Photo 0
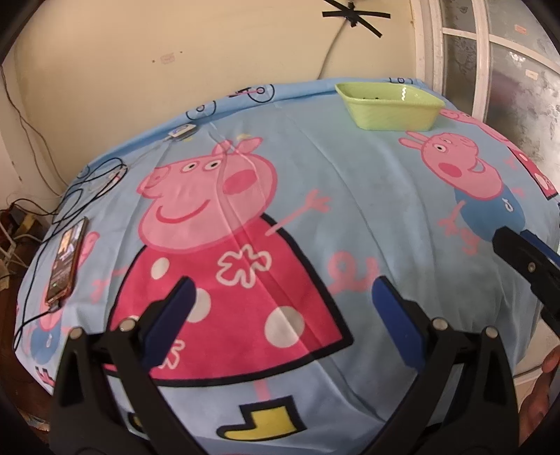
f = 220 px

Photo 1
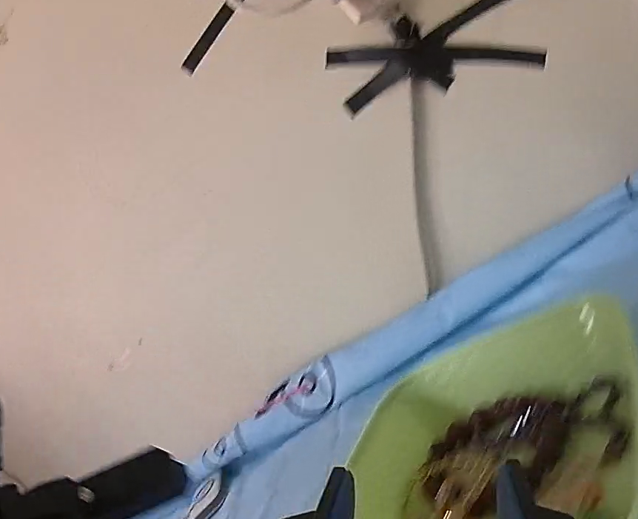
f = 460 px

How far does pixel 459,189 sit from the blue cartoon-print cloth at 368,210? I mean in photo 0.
approx. 12.4 centimeters
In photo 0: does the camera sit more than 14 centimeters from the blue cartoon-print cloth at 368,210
yes
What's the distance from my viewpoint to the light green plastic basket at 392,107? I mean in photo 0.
approx. 24.3 centimeters
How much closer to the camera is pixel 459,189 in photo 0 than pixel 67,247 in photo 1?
36.8 centimeters
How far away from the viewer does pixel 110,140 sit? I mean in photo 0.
approx. 44.5 centimeters
